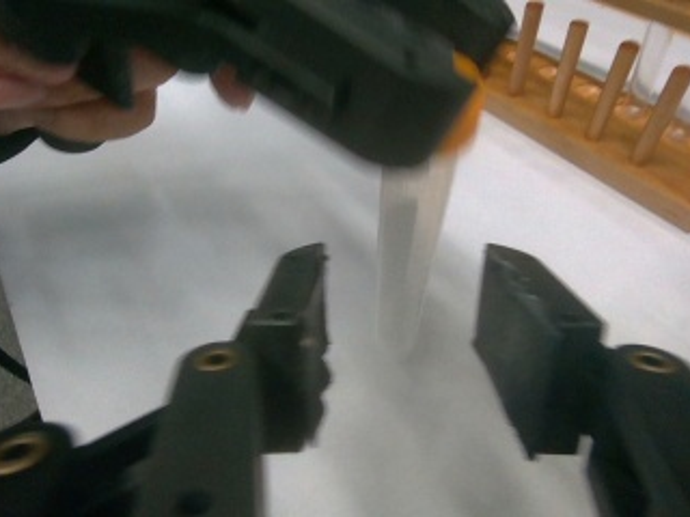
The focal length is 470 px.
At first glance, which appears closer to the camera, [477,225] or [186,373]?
[186,373]

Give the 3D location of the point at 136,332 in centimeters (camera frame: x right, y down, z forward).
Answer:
(-10.2, 3.7, 23.3)

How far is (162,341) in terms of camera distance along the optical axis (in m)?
0.229

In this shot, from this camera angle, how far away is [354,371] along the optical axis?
8.35 inches

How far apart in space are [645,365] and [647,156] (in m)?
0.233

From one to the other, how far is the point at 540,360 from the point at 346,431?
0.441 feet

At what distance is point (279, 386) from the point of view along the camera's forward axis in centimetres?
8.1

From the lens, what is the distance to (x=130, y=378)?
218 millimetres

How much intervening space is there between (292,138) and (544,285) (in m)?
0.261

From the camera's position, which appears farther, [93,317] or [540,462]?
[93,317]

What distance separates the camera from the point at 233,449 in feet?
0.183

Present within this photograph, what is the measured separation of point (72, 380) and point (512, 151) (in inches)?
10.84

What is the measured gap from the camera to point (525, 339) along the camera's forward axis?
8.2 cm

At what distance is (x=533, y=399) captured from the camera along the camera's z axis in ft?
0.262

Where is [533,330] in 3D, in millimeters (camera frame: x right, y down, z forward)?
(32, 12, 79)

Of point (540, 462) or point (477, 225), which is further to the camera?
point (477, 225)

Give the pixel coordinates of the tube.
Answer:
[412,253]

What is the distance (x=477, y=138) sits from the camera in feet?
1.006
